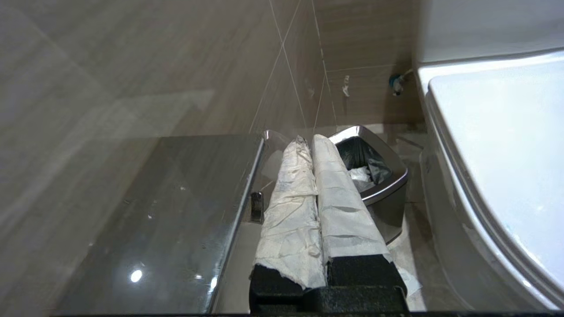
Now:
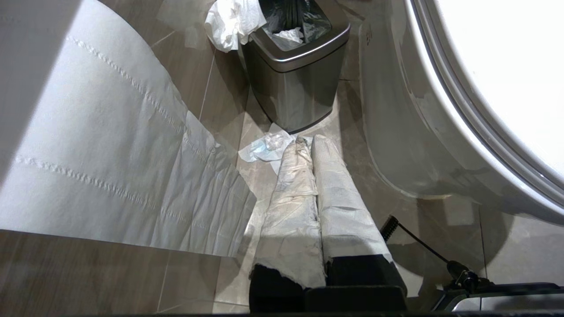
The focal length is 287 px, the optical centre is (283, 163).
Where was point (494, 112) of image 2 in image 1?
[531, 259]
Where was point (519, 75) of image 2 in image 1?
[549, 227]
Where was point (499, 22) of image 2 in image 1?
[522, 183]
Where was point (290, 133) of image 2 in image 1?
hidden
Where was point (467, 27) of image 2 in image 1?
[495, 188]
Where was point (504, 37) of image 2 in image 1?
[528, 196]
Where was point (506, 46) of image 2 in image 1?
[532, 202]
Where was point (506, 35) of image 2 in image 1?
[530, 193]
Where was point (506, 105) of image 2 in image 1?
[542, 253]
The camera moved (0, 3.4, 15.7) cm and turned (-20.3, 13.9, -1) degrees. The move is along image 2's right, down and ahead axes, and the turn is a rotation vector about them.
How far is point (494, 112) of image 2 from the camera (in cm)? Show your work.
Match in image 1: (531, 259)
Lens distortion: small
With the camera's turn undone = (531, 259) rotated by (20.3, -13.9, 1) degrees = (420, 150)
Parallax in x = 420 - 494 = -74 px
Pixels from centre = 420 - 283 = 137 px
Depth = (focal length * move right - pixels from centre * move ahead) / parallax = (287 * 0 - 137 * 15.7) / (-74) = (0 - 2150.9) / (-74) = -2150.9 / (-74) = 29.1 cm
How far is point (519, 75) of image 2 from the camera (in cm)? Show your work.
Match in image 1: (549, 227)
Lens distortion: small
With the camera's turn undone = (549, 227) rotated by (20.3, -13.9, 1) degrees = (439, 125)
Parallax in x = 439 - 519 = -80 px
Pixels from centre = 439 - 283 = 156 px
Depth = (focal length * move right - pixels from centre * move ahead) / parallax = (287 * 0 - 156 * 15.7) / (-80) = (0 - 2449.2) / (-80) = -2449.2 / (-80) = 30.6 cm
